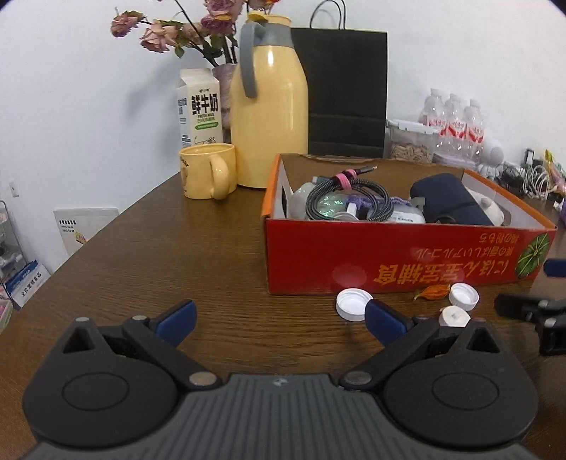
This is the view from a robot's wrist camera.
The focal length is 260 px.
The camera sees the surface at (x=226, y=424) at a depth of 43 millimetres.
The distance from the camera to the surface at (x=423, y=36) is 457 millimetres.
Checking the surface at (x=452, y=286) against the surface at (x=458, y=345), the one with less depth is the surface at (x=458, y=345).
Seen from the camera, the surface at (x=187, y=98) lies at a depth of 438 millimetres.
